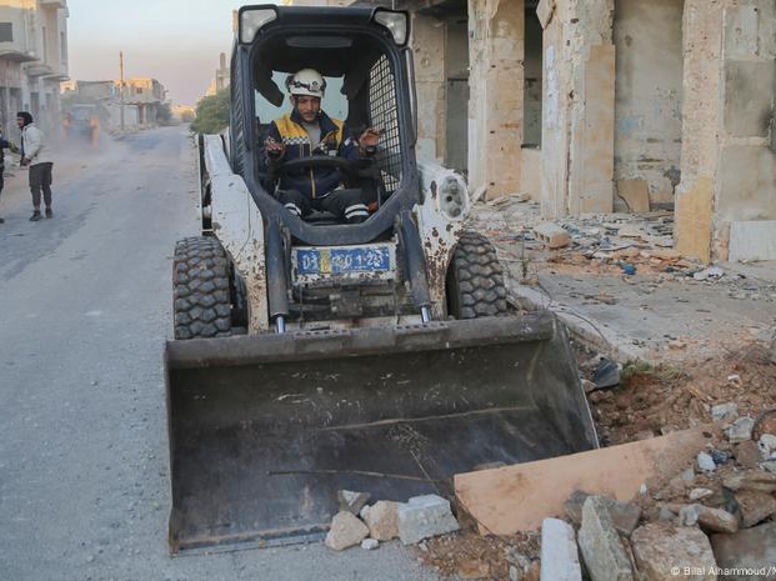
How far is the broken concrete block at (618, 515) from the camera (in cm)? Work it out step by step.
Endpoints: (580, 505), (640, 520)
Physical size: about 23.1 cm
Size in pixels = sqrt((640 - 580)^2 + (520 - 505)^2) = 62 px
Focal length: about 890 px
Depth = focal length * physical size / size in pixels = 890 * 23.1 / 62 = 331.6 cm
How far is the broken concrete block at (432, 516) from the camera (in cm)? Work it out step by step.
Endpoints: (398, 535), (456, 518)
Physical size: about 24.3 cm
Size in pixels = sqrt((456 - 398)^2 + (535 - 518)^2) = 60 px
Depth = focal length * physical size / size in pixels = 890 * 24.3 / 60 = 360.4 cm
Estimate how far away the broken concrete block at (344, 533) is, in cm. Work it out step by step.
Endpoints: (326, 533), (369, 533)
Physical size: about 17.0 cm
Size in pixels = 369 - 326 = 43 px
Depth = focal length * physical size / size in pixels = 890 * 17.0 / 43 = 351.9 cm
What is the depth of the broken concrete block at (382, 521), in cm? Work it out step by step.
Endpoints: (382, 500), (382, 541)
Physical size: about 16.5 cm
Size in pixels = 541 - 500 = 41 px
Depth = focal length * physical size / size in pixels = 890 * 16.5 / 41 = 358.2 cm
